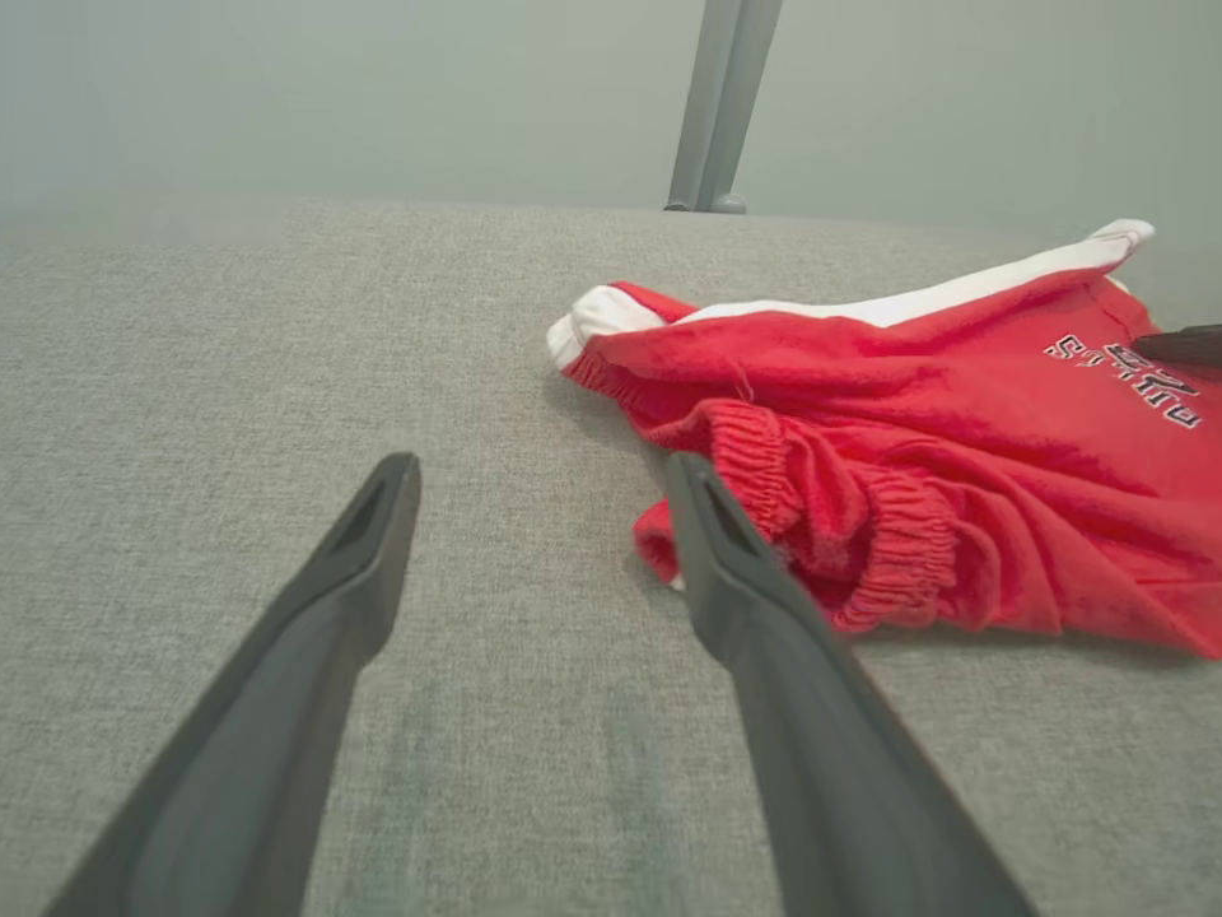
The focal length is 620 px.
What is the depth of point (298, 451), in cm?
20.0
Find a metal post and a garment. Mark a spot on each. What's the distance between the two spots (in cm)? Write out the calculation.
Metal post: pixel (722, 103), depth ≈ 54.8 cm
Garment: pixel (922, 420), depth ≈ 17.9 cm
Offset across the image ≈ 30.2 cm
Depth offset = 54.8 - 17.9 = 36.9 cm
Straight-line distance = √(offset across the image² + depth offset²) = √(30.2² + 36.9²) = 47.7 cm
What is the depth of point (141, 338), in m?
0.238
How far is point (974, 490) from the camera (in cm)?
15.9
